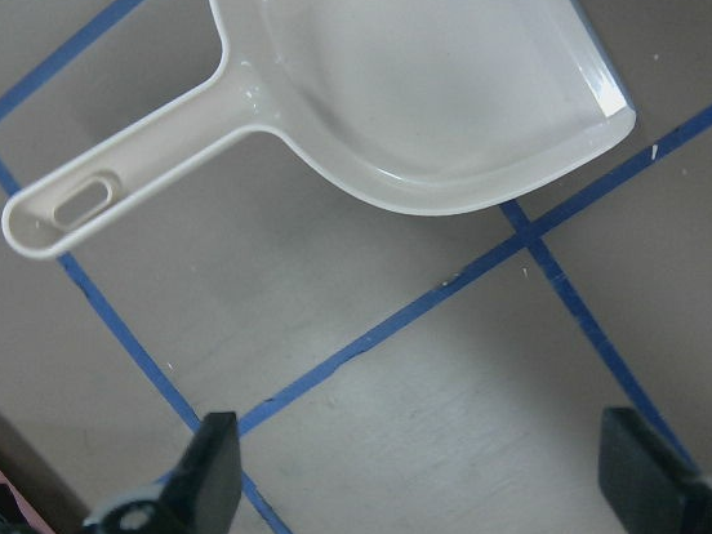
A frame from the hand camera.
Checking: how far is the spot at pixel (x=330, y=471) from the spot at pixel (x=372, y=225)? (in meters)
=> 0.161
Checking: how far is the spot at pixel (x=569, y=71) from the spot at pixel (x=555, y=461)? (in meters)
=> 0.233
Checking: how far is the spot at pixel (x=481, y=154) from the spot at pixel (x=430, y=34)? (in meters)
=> 0.071
